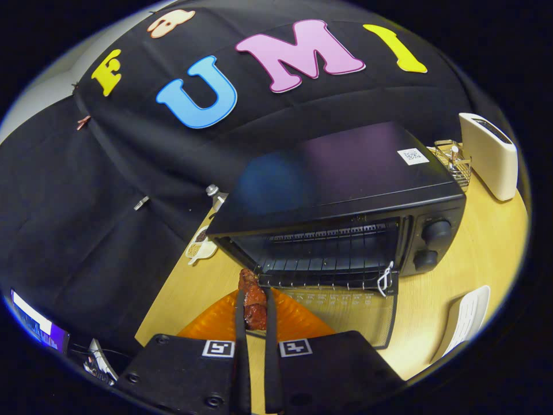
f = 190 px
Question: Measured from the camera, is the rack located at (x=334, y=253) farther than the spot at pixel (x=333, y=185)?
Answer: Yes

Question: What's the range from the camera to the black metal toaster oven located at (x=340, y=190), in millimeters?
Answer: 195mm

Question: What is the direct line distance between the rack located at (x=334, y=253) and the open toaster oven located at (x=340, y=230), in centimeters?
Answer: 5.3cm

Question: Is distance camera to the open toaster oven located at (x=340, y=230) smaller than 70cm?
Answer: Yes

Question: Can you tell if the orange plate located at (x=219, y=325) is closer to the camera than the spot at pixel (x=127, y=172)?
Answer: Yes

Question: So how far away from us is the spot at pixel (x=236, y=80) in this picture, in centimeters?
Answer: 51.0cm

